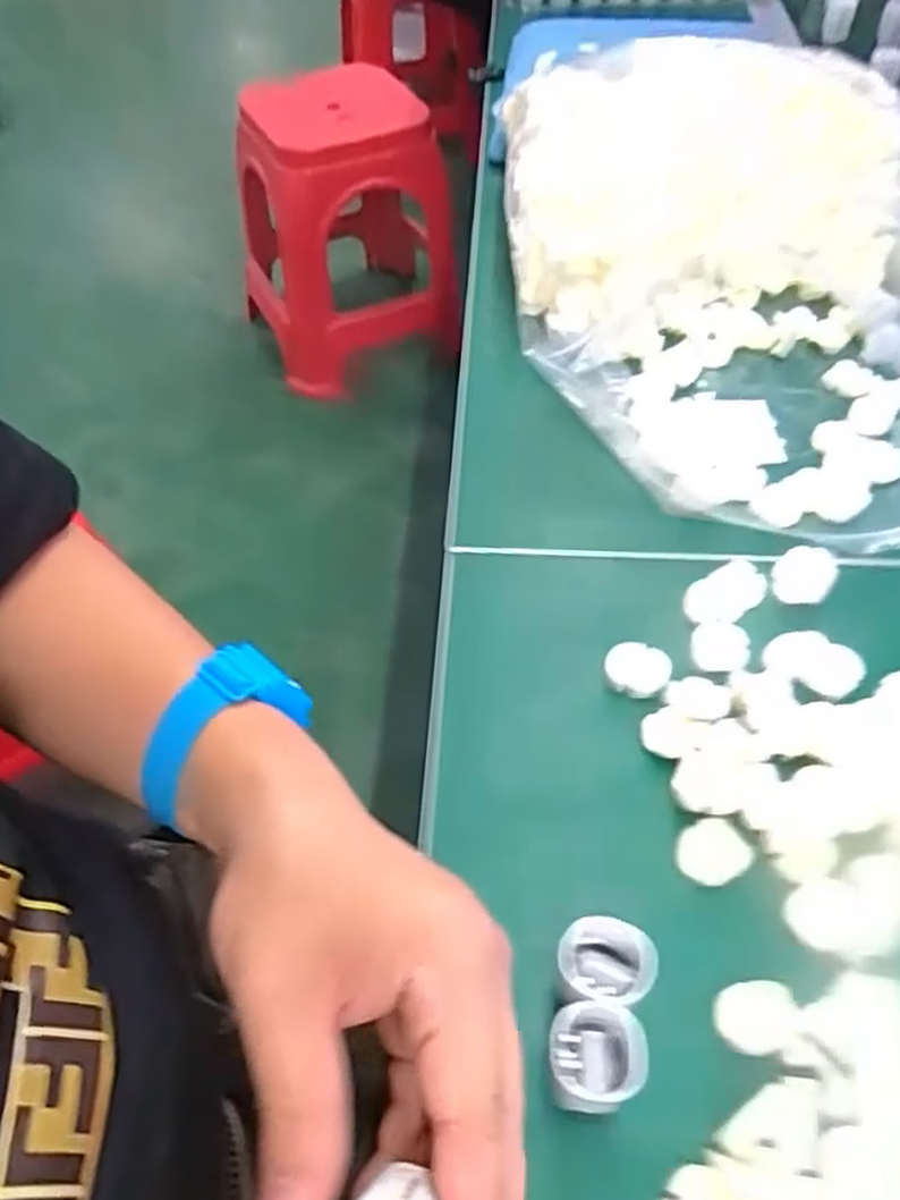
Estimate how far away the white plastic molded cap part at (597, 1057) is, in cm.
30.8
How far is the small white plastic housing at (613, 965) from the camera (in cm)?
32.6
